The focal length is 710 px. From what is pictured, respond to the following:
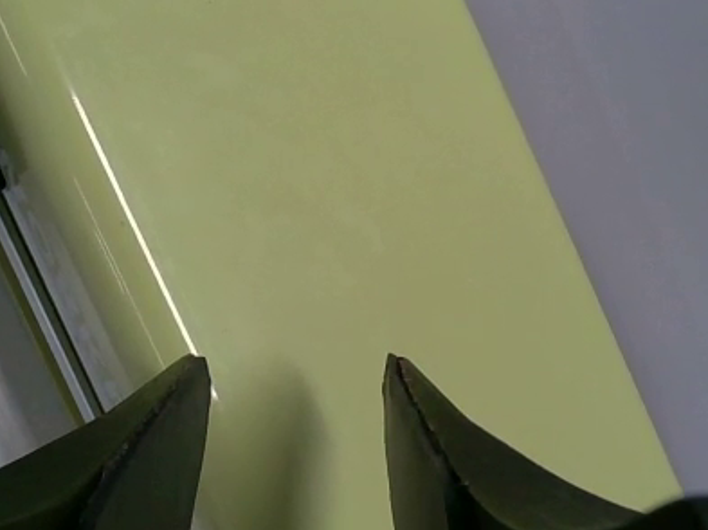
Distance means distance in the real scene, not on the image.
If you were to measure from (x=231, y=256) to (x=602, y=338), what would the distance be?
0.123 meters

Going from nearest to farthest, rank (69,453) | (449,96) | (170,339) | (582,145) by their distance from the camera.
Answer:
1. (69,453)
2. (170,339)
3. (449,96)
4. (582,145)

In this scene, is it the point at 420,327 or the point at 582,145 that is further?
the point at 582,145

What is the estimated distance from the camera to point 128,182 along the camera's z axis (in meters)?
0.168

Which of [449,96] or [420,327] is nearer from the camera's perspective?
[420,327]

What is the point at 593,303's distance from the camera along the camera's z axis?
0.228 metres

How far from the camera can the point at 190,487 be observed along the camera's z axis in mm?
127

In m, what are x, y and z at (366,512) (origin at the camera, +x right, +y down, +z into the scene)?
(0.003, 0.063, 0.177)

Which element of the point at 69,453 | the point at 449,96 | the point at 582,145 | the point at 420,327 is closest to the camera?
the point at 69,453

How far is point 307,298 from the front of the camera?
0.182 metres

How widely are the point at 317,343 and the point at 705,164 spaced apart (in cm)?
30.2

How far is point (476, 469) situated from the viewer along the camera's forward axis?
0.087 meters

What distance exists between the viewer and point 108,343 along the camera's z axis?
0.571 feet

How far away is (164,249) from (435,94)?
0.095m

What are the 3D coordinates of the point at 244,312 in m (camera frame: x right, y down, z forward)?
(-0.027, 0.012, 0.174)

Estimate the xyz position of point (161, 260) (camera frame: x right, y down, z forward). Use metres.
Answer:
(-0.046, -0.001, 0.168)

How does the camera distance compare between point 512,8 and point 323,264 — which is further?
point 512,8

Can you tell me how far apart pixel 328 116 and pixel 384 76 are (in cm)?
2.4

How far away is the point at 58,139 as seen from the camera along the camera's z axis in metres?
0.167

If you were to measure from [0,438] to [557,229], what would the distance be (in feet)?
0.872

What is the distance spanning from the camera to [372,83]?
20.4 cm

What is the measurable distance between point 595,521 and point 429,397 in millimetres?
52

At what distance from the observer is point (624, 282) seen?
0.467m
